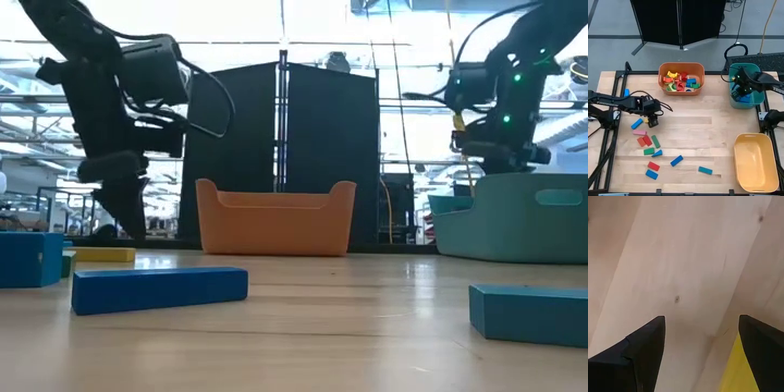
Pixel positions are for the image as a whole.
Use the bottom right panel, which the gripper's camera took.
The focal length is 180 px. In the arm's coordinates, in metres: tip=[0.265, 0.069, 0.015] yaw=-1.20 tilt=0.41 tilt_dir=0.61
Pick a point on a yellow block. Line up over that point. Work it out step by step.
Yellow block: at (737, 369)
Going straight down, the gripper lands at: (702, 322)
Error right in the picture ~ 0.026 m
Error up in the picture ~ -0.035 m
Picture right, in the arm's axes = (cos(yaw), sin(yaw)) = (cos(-1.20), sin(-1.20)) = (0.362, -0.932)
Picture up, in the arm's axes = (-sin(yaw), cos(yaw)) = (0.932, 0.362)
Move = error right * picture right + error up * picture up = 0.026 * (0.362, -0.932) + (-0.035) * (0.932, 0.362) = (-0.023, -0.037) m
Target = tip + move = (0.265, 0.069) + (-0.023, -0.037) = (0.242, 0.032) m
Distance to move = sqrt((-0.023)**2 + (-0.037)**2) = 0.044 m
Lined up to begin with (within 0.02 m)? 0.044 >= 0.02, so no
